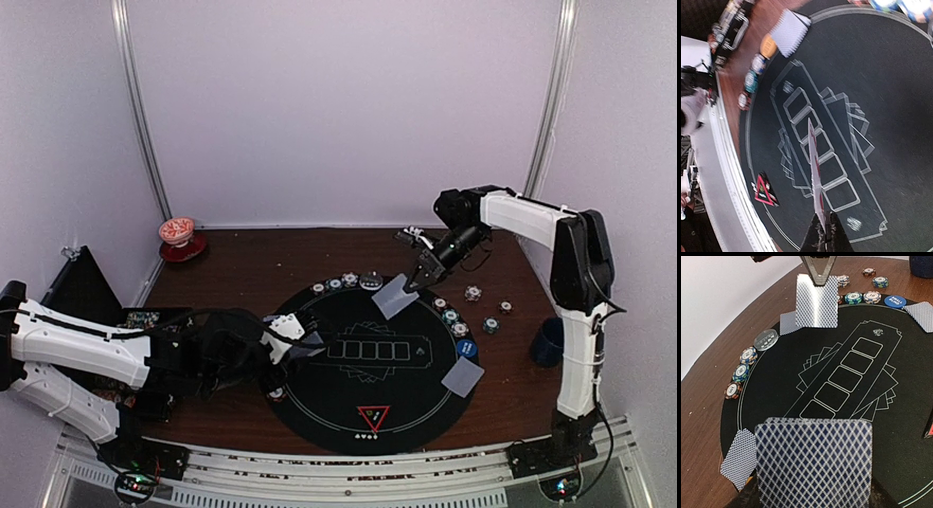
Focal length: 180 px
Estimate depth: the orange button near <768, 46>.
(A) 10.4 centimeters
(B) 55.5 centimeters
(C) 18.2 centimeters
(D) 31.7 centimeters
(D)
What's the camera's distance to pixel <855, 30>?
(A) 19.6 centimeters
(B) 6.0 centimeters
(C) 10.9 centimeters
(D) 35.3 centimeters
(A)
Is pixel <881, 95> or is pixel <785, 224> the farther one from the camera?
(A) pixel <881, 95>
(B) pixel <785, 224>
(B)
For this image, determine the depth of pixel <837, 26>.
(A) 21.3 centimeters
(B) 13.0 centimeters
(A)
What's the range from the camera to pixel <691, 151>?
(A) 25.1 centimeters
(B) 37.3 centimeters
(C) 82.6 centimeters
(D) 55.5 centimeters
(C)
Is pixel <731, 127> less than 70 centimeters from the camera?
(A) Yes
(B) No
(A)
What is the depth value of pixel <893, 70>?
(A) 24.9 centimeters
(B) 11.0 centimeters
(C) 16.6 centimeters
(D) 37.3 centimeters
(C)
